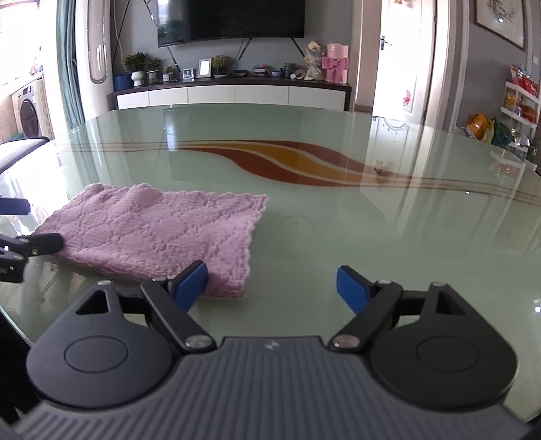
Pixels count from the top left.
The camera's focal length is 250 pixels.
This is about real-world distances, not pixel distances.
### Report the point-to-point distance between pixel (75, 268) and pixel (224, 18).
about 1.98 metres

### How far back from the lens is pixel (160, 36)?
about 1.57 metres

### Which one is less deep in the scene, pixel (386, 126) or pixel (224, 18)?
pixel (386, 126)

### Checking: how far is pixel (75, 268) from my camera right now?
about 0.15 metres

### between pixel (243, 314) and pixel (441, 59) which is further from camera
pixel (441, 59)

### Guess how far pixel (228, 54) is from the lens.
about 1.71 metres

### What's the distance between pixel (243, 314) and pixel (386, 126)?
about 0.52 metres

